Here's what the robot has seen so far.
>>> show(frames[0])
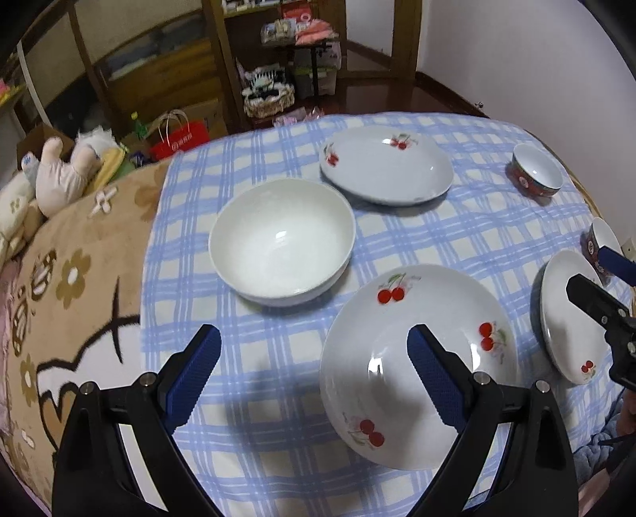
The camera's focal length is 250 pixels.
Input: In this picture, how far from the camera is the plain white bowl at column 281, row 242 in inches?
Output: 10.5 inches
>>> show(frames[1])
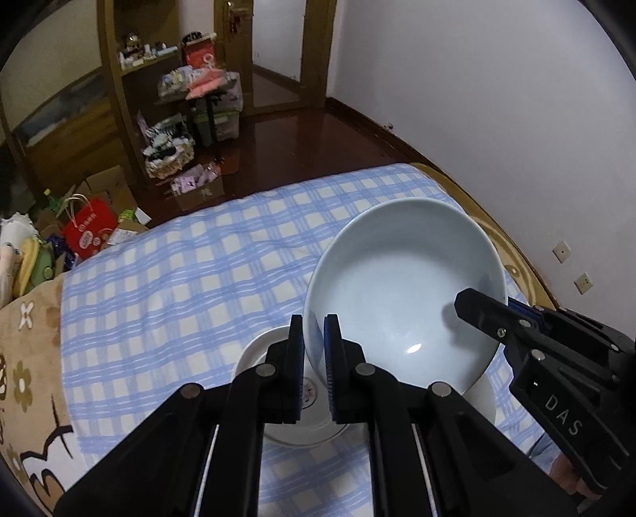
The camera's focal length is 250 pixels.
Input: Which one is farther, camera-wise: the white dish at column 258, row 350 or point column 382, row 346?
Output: The white dish at column 258, row 350
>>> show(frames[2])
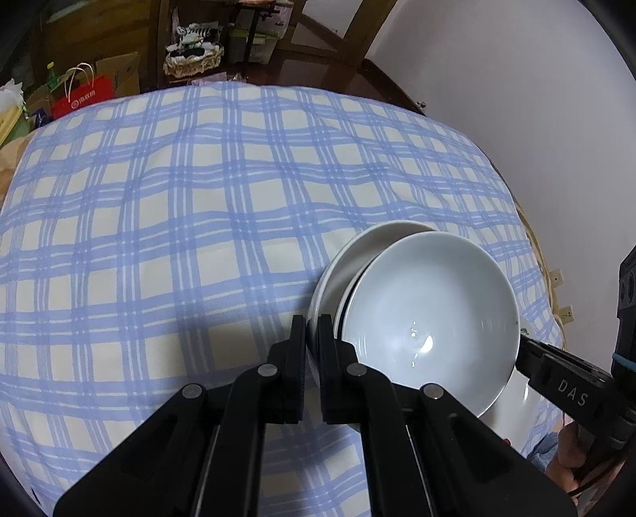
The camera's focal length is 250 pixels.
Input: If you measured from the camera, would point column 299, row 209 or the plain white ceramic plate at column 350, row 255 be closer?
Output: The plain white ceramic plate at column 350, row 255
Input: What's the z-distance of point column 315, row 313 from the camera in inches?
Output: 4.8 inches
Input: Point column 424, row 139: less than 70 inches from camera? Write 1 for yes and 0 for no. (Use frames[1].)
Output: 1
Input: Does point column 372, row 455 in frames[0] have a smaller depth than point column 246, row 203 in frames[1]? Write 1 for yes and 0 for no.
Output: 1
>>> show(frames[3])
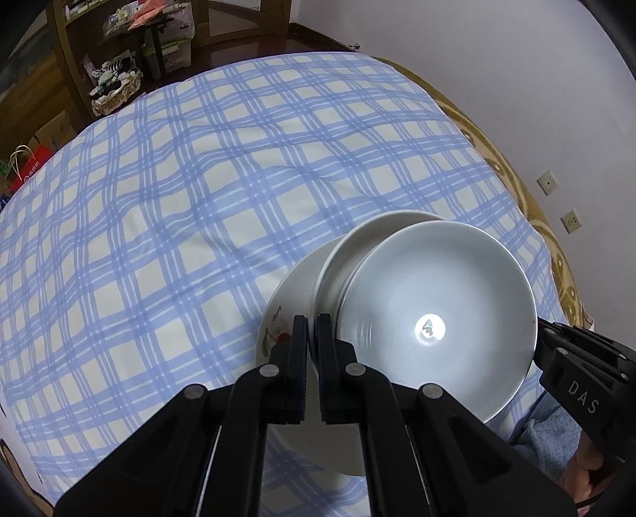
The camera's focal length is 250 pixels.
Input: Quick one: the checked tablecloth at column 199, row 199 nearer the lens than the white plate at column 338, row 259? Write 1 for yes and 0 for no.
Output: 0
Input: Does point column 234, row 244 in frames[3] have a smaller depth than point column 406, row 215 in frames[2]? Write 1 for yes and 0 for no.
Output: 1
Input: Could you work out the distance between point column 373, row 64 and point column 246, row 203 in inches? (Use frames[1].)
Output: 63.3 inches
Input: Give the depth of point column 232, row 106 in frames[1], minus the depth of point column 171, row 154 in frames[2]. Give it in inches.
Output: 39.5 inches
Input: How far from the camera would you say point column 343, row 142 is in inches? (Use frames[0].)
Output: 13.7 inches
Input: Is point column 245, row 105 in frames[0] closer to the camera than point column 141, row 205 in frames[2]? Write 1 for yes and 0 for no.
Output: 0
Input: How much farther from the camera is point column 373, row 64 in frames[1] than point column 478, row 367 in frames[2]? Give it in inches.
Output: 45.6 inches
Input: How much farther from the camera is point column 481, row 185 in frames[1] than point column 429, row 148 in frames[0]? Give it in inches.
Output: 28.7 inches
